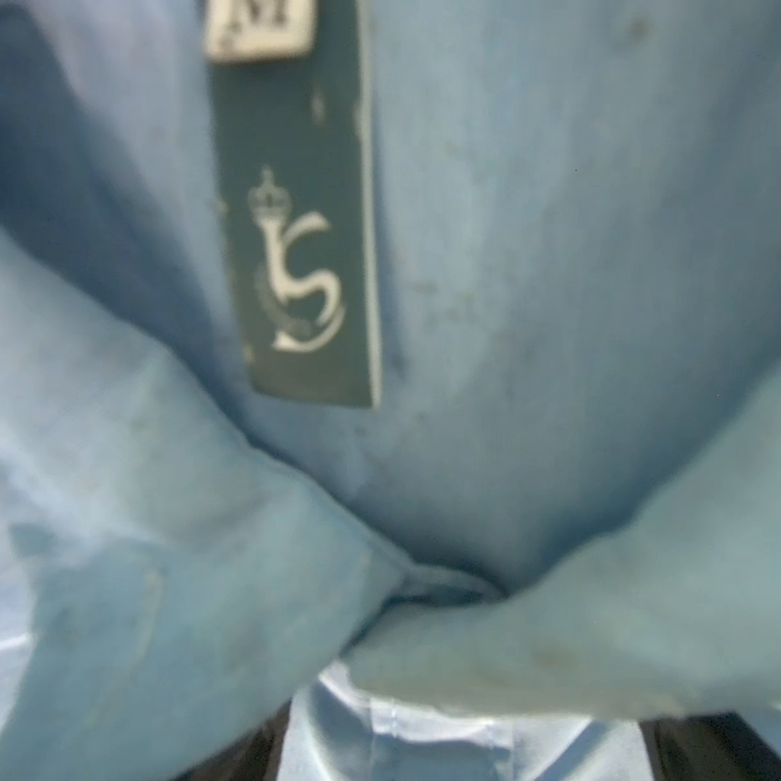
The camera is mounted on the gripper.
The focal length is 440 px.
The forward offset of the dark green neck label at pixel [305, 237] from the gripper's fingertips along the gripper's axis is 0.009 m.
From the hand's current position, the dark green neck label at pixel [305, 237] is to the left.
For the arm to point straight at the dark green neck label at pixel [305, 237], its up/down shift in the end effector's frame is 0.079 m up.
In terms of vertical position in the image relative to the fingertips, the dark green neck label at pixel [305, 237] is further up.
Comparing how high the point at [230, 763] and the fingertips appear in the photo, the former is lower.
